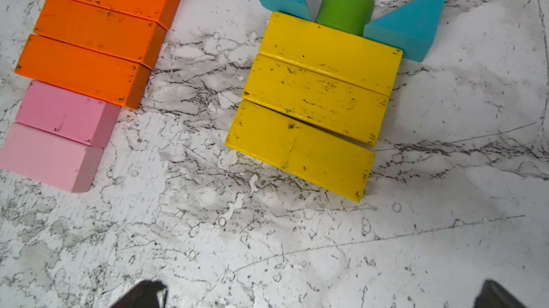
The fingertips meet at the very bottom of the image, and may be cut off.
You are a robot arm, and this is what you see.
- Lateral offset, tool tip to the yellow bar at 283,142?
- Left: 2.4 centimetres.
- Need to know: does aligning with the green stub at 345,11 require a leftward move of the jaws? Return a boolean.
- False
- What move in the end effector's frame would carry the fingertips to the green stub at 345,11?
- Right: 1.5 centimetres; up: 5.2 centimetres; forward: 16.0 centimetres.
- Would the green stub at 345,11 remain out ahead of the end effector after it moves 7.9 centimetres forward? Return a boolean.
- True
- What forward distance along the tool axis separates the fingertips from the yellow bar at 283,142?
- 11.3 centimetres.
